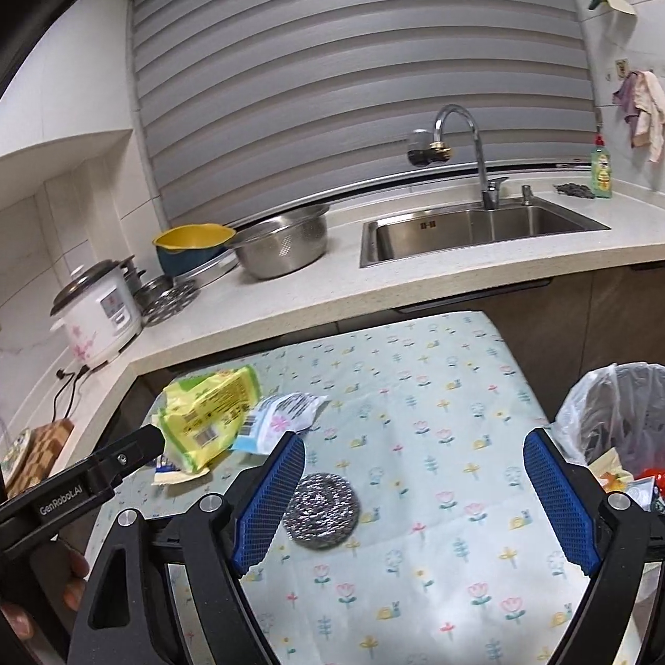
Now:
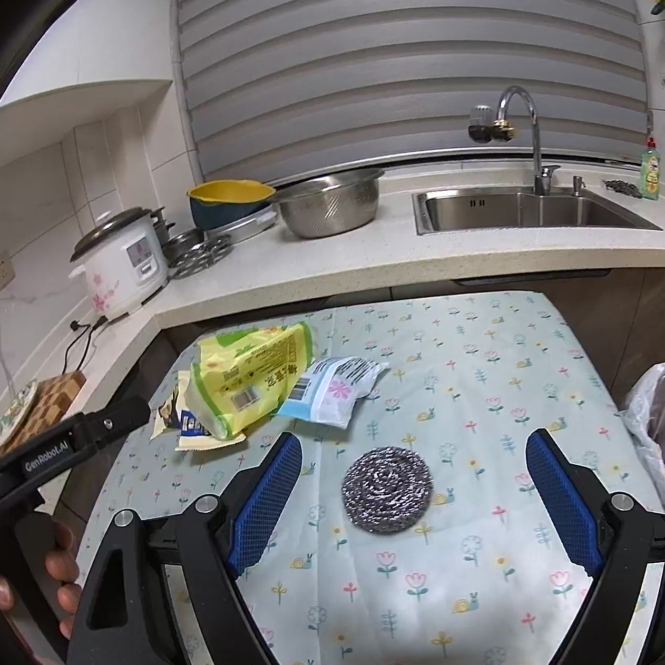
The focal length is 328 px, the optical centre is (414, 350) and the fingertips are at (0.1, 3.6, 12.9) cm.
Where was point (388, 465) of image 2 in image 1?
[316, 489]
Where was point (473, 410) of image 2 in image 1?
[401, 434]
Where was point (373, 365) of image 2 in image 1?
[313, 399]
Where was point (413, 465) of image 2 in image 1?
[338, 488]
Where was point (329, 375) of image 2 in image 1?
[271, 412]
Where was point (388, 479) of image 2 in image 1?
[315, 501]
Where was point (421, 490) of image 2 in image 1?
[345, 510]
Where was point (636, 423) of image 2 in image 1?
[562, 435]
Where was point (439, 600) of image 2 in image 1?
[365, 608]
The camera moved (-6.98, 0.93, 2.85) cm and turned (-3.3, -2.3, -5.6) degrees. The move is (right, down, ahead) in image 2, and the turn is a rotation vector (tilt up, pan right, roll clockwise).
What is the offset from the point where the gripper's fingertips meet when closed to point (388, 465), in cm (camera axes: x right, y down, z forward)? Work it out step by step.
In image 1: (316, 489)
Lens distortion: too large to triangulate
Depth ≈ 26.1 cm
Right of the camera ≈ -2.1 cm
Down from the camera ≈ 9.5 cm
Offset = (right, down, depth) - fingertips = (-2.1, 9.5, 26.1) - (0.1, 3.6, 12.9) = (-2.2, 5.9, 13.2) cm
Is that point where the fingertips would close? no
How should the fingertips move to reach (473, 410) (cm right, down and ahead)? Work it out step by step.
In image 1: (401, 434)
Lens distortion: small
With the camera's turn undone = (401, 434) rotated by (3.3, 2.3, 5.6) degrees = (407, 413)
Parallax in x = 407 - 473 = -66 px
Pixels from centre = 407 - 414 = -7 px
Depth = (focal length × move right - pixels from centre × move ahead) / parallax = (328 × (-6.98) - (-7) × 2.85) / (-66) = (-2289.44 - (-19.95)) / (-66) = -2269.49 / (-66) = 34.4 cm
Right of the camera ≈ 6.4 cm
Down from the camera ≈ 6.4 cm
Offset = (right, down, depth) - fingertips = (6.4, 6.4, 34.4) - (0.1, 3.6, 12.9) = (6.3, 2.8, 21.5) cm
Is that point where the fingertips would close? no
